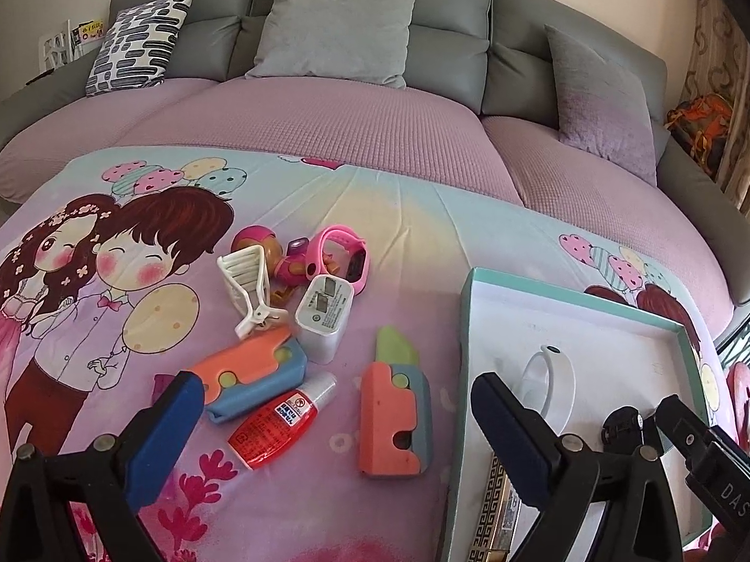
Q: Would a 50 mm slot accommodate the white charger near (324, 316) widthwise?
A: Yes
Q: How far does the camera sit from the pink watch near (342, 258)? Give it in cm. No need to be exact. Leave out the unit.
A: 26
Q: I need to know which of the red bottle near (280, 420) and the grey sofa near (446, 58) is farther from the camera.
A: grey sofa
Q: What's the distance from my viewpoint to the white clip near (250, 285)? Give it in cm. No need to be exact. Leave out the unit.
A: 19
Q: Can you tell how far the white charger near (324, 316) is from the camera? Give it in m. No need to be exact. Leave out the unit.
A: 0.19
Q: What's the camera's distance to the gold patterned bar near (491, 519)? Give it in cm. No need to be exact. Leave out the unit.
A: 12
